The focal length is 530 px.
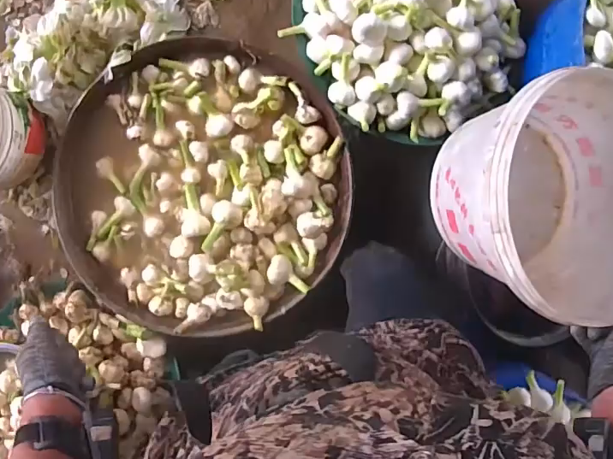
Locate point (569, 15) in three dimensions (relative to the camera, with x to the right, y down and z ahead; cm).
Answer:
(52.1, -41.6, 87.7)

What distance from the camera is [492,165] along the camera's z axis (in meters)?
0.464

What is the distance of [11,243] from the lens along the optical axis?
1260mm

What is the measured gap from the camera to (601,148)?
0.599 meters

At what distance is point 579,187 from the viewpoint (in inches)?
26.80

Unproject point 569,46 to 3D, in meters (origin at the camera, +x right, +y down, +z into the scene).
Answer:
(0.507, -0.347, 0.870)

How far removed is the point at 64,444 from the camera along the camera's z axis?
412 millimetres

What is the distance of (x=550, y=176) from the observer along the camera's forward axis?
0.707m

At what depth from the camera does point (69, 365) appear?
1.647 feet

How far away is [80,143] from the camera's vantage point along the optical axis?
1.072 m

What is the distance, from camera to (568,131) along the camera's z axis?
0.643 m
